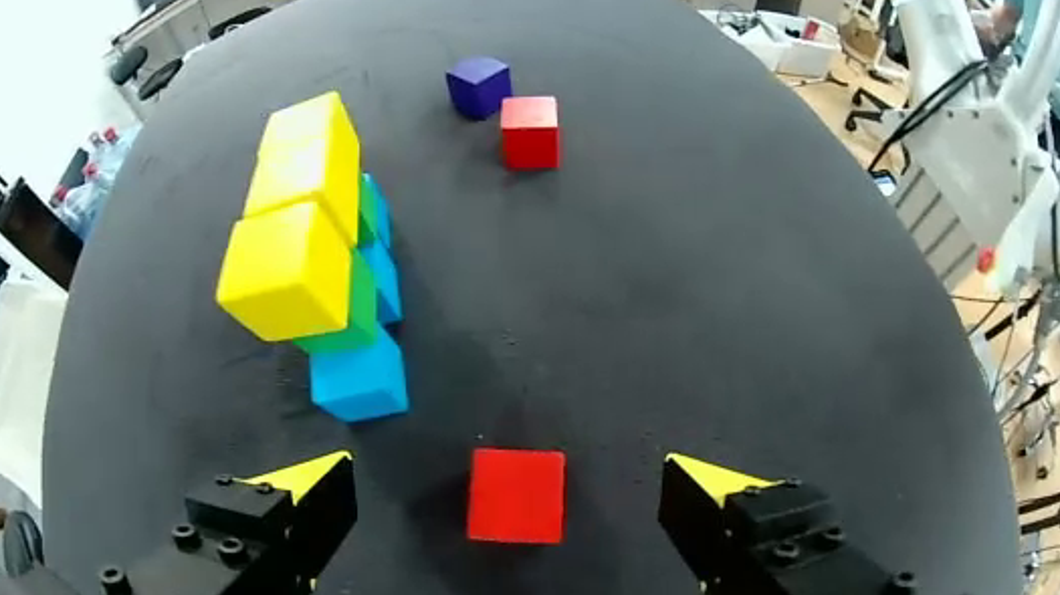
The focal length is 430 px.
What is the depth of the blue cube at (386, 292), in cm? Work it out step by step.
Real size ~ 3.7 cm
Edge pixels: (372, 242), (395, 321)
Apparent size = sqrt((395 - 372)**2 + (321 - 242)**2) = 82 px
Depth = focal length * real size / apparent size = 430 * 3.7 / 82 = 19.4 cm
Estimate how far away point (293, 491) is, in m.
0.08
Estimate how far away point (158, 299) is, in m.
0.22
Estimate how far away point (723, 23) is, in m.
1.38
